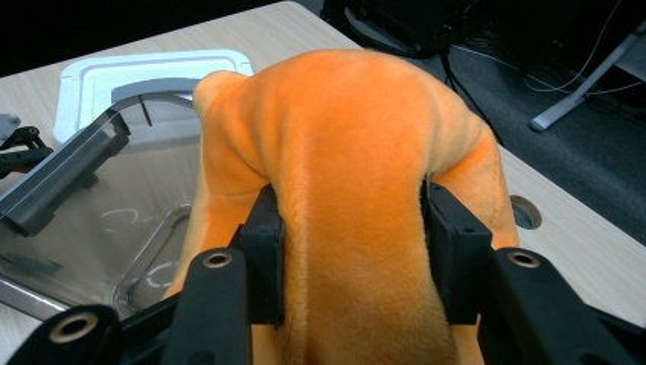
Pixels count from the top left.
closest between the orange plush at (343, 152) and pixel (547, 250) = The orange plush at (343, 152)
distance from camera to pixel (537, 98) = 66.4 in
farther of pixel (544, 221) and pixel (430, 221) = Pixel (544, 221)
